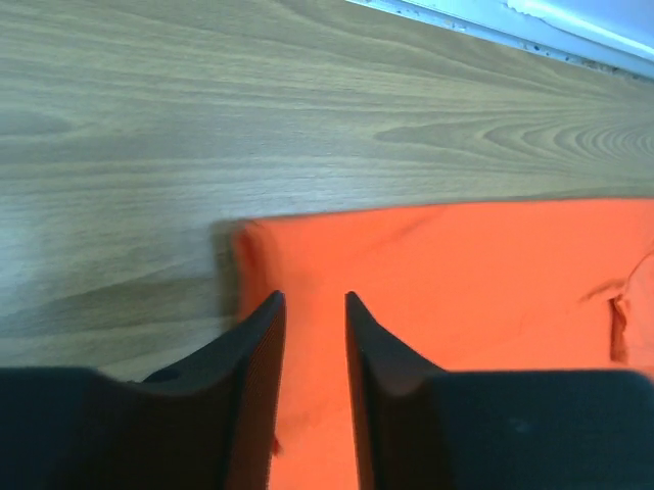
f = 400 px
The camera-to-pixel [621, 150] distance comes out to 40.0 cm.
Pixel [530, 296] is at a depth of 32.4 cm.
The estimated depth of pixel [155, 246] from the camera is 16.9 cm.
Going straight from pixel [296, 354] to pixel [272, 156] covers 10.1 cm.
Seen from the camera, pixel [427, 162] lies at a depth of 25.3 cm.
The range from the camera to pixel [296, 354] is 20.8 cm.
